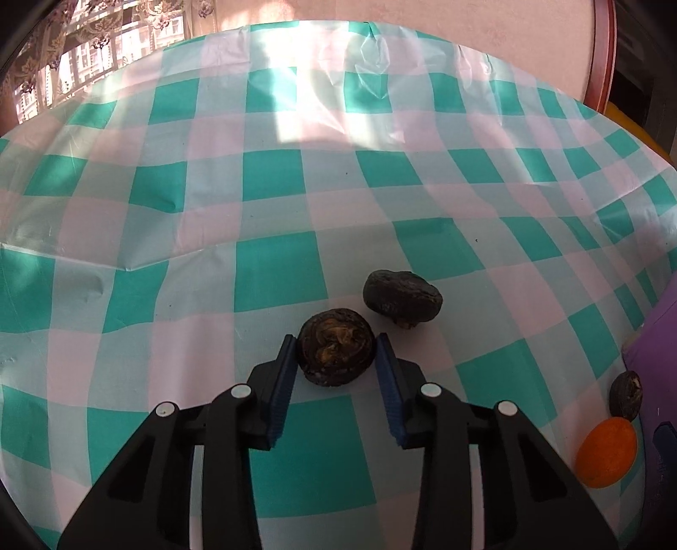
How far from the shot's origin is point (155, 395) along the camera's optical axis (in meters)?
0.107

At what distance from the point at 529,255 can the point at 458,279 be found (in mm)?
87

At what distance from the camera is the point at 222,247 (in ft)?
0.583

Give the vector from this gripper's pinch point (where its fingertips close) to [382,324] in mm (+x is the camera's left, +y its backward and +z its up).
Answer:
(-25, -10, 10)

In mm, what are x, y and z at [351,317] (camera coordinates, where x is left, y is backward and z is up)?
(-6, -120, -18)

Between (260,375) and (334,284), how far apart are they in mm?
80

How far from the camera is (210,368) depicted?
121 mm

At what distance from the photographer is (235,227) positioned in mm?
190

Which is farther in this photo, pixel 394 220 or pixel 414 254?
pixel 394 220

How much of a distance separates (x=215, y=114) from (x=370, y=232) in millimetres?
210

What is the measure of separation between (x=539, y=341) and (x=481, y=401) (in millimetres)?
64

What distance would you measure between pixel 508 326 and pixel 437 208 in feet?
0.386

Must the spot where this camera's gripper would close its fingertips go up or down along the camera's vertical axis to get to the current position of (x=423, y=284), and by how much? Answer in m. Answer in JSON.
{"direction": "up", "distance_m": 0.032}

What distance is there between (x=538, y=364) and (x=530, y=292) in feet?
0.190

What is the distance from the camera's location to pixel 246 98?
221mm

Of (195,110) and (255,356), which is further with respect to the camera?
(195,110)

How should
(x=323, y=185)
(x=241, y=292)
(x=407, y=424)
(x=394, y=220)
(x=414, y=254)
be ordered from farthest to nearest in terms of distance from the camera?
(x=323, y=185)
(x=394, y=220)
(x=414, y=254)
(x=241, y=292)
(x=407, y=424)

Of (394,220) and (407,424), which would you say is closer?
(407,424)

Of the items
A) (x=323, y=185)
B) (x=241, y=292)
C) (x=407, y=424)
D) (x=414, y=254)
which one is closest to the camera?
(x=407, y=424)

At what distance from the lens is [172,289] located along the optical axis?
153 mm

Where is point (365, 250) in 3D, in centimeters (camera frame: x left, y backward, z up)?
(-1.9, -17.7, 1.9)

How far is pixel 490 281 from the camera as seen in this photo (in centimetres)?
16.0

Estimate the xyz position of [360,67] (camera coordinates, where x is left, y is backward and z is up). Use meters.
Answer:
(-0.026, -0.230, 0.245)

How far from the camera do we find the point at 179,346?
0.418 ft

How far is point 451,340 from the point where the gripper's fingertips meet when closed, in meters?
0.064

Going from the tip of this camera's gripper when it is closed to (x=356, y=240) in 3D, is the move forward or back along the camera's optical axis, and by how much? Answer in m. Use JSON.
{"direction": "forward", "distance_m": 0.052}

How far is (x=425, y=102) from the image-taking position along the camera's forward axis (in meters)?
0.254
